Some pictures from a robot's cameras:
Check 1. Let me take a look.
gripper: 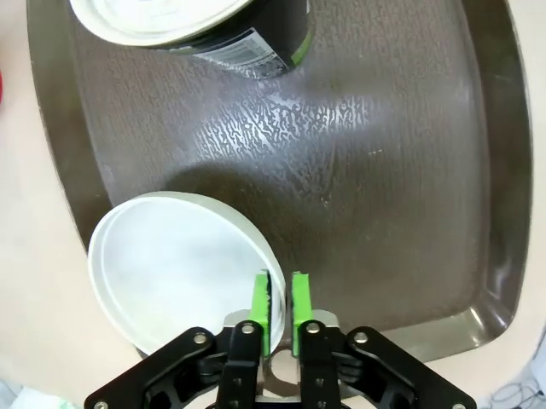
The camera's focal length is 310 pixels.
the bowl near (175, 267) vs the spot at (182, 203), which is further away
bowl near (175, 267)

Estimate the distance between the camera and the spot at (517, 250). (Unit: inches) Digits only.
6.0

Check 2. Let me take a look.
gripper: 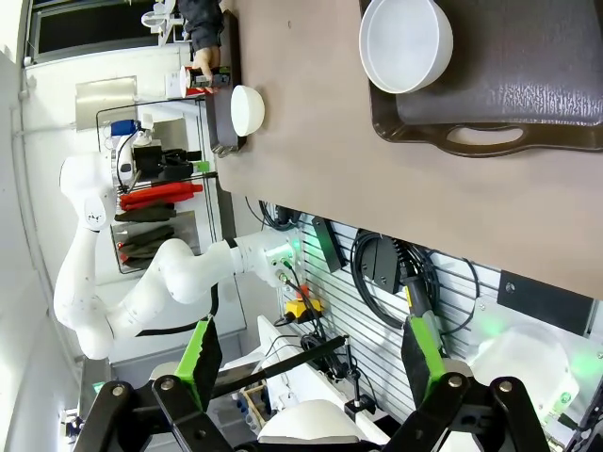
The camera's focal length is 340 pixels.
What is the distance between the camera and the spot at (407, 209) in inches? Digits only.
16.1

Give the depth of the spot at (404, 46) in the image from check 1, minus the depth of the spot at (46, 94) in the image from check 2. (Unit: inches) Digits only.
-102.4

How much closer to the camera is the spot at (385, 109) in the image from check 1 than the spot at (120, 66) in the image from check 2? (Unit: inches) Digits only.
114.6

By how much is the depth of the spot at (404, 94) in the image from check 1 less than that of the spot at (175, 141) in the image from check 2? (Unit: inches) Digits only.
144.0

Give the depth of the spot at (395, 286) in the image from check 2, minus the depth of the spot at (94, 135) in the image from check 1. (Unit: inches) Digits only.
18.5

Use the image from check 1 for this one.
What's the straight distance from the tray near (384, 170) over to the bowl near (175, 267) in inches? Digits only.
5.1

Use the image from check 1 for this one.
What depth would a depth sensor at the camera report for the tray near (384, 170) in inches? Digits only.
6.5

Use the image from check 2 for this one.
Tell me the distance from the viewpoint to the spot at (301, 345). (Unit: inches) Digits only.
40.4

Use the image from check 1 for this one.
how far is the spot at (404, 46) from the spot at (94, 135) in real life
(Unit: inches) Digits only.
7.8

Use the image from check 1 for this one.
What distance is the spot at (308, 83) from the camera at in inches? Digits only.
6.0

